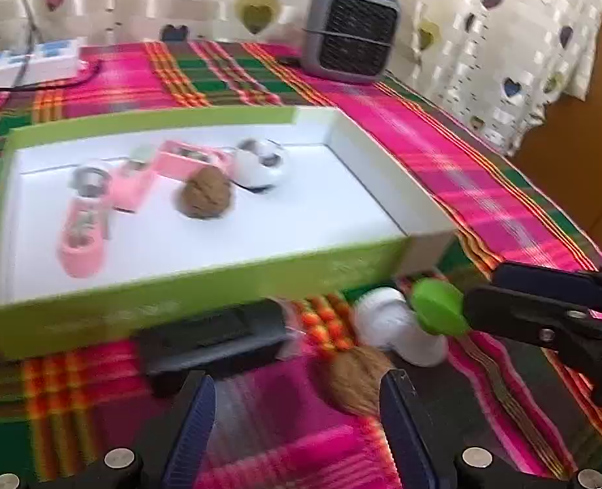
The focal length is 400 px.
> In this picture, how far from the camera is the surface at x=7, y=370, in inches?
5.1 inches
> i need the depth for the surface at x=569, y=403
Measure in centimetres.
18.7 centimetres
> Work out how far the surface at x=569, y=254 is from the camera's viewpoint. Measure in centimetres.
31.4 centimetres
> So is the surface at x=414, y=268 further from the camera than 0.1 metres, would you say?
yes
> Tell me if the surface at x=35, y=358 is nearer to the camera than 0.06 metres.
no
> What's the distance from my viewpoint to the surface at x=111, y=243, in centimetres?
19.6 centimetres
